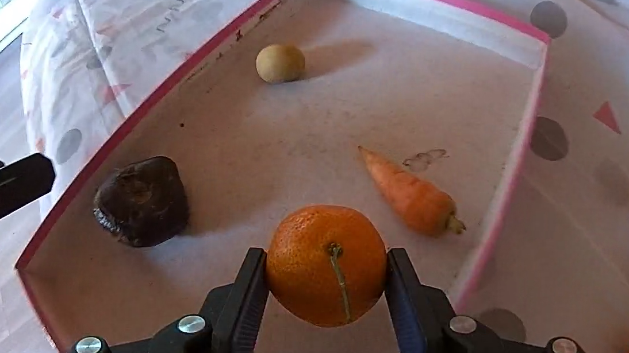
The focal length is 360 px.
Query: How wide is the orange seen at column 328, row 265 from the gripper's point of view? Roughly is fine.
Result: about 37 millimeters
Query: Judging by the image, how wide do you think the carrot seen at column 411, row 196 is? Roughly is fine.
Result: about 19 millimeters
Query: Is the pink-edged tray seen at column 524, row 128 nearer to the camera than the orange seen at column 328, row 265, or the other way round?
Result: the orange
